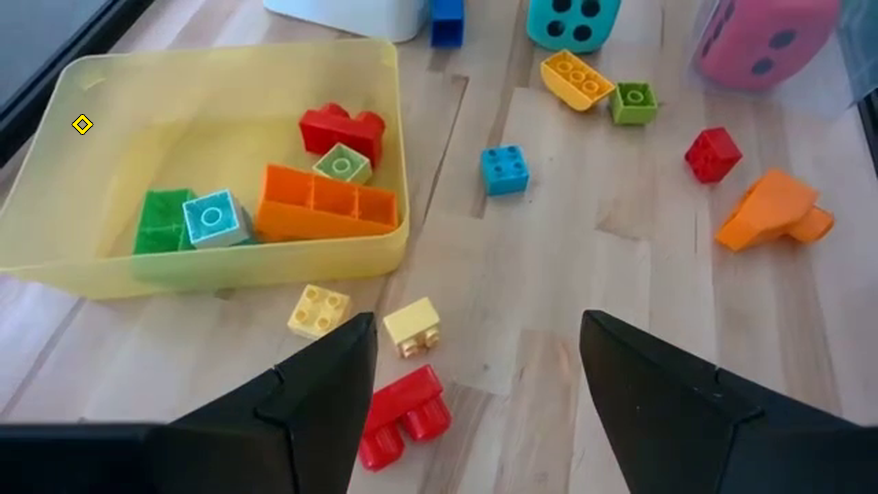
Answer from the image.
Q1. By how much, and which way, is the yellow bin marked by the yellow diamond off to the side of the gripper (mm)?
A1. left 306

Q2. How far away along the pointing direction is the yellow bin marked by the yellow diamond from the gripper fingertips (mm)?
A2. 276

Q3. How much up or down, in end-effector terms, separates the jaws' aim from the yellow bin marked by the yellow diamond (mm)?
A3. up 30

